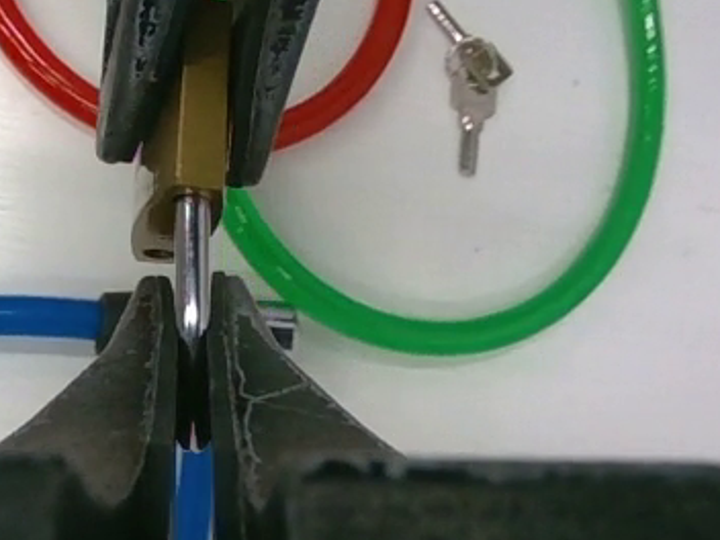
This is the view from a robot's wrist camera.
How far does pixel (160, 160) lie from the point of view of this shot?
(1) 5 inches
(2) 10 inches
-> 1
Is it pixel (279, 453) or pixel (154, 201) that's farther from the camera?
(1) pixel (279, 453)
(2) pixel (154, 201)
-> 2
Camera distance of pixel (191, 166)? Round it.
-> 5 inches
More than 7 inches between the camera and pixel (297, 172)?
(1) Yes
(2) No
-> 1
